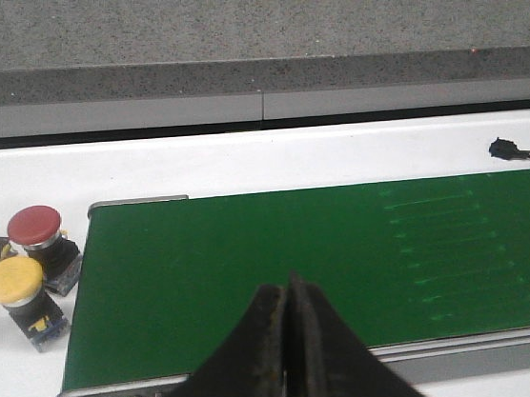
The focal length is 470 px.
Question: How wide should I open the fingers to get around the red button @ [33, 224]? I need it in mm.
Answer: 37

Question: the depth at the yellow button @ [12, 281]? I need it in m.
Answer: 0.324

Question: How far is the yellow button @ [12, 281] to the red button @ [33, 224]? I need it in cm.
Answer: 5.2

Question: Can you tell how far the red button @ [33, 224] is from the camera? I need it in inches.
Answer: 14.1

